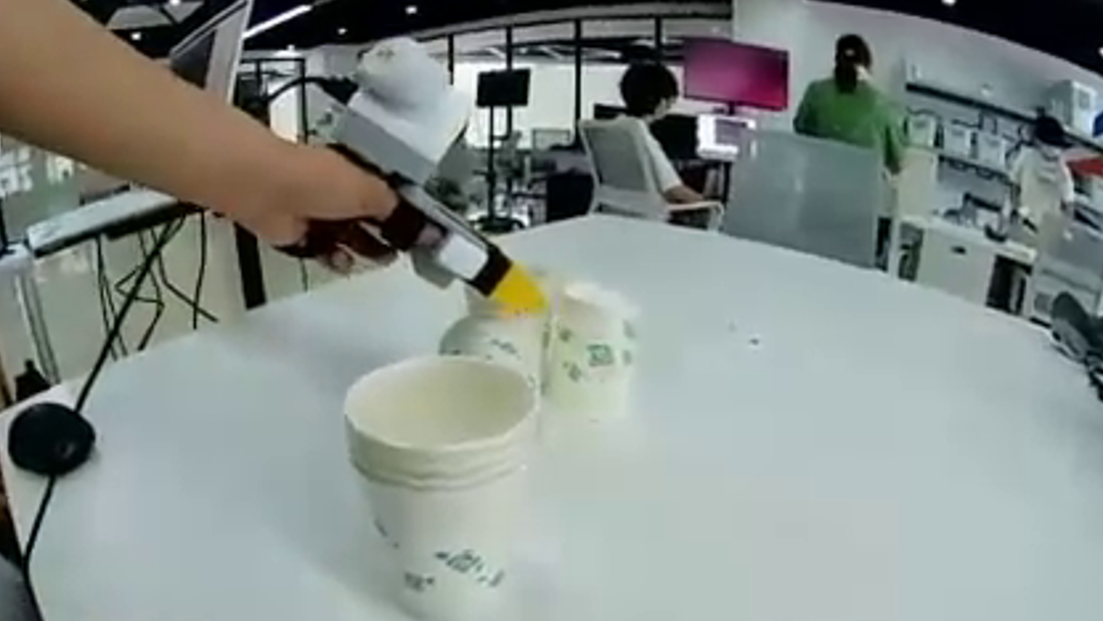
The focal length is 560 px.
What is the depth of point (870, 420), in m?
0.38
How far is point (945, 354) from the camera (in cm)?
50.8
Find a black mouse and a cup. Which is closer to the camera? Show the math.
Black mouse: pixel (54, 436), depth ≈ 33.4 cm
Cup: pixel (441, 428), depth ≈ 23.9 cm
Comparison: 23.9 < 33.4
Closer: cup
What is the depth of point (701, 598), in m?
0.24
